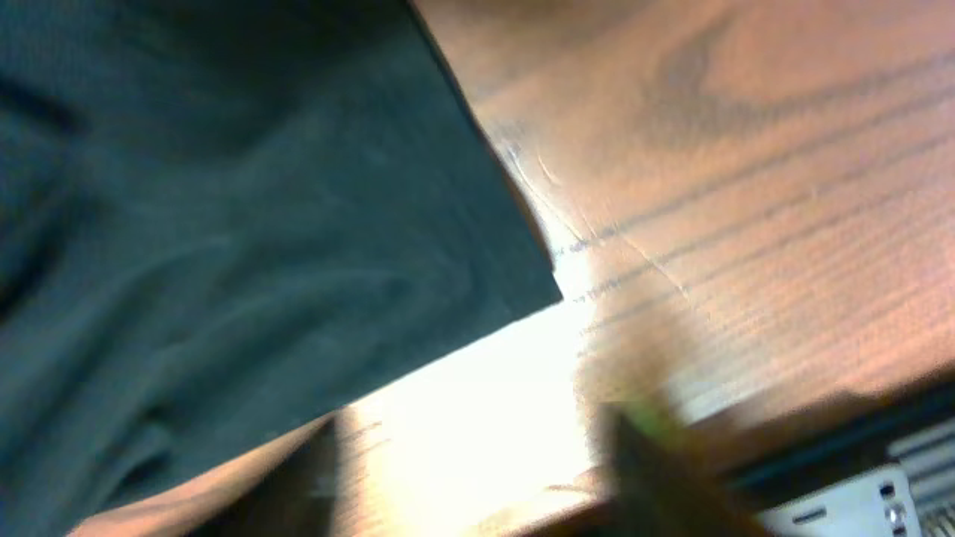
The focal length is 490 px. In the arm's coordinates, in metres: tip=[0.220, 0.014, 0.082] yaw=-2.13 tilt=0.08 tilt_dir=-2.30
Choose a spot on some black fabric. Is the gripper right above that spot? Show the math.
Black fabric: pixel (266, 243)
Where the gripper would land: (455, 247)
Offset right in the image ≈ -0.070 m
Offset up in the image ≈ 0.004 m
Image right, in the arm's axes = (cos(yaw), sin(yaw)) = (cos(-2.13), sin(-2.13)) = (-0.531, -0.848)
Image up, in the arm's axes = (-sin(yaw), cos(yaw)) = (0.848, -0.531)
Move = offset right · image right + offset up · image up = -0.070 · (-0.531, -0.848) + 0.004 · (0.848, -0.531) = (0.041, 0.057) m
New position = tip + move = (0.220, 0.014) + (0.041, 0.057) = (0.261, 0.071) m
Distance to move = √(0.041² + 0.057²) = 0.070 m
Lined up (within 0.02 m)? 0.070 ≥ 0.02, so no
